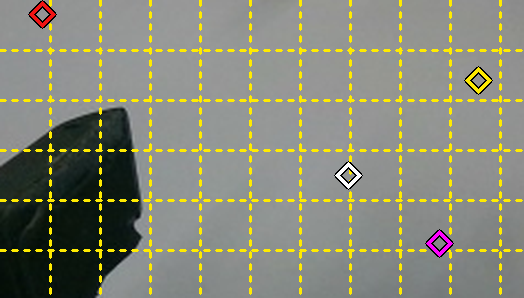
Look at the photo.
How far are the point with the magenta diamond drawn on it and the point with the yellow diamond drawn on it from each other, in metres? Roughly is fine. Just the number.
0.08
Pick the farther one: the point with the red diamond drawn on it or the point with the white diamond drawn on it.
point with the red diamond drawn on it
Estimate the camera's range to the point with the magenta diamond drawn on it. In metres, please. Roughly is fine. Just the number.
0.14
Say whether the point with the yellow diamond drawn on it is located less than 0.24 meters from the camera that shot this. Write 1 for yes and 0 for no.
1
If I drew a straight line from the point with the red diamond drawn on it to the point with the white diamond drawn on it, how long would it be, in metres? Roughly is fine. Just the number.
0.23
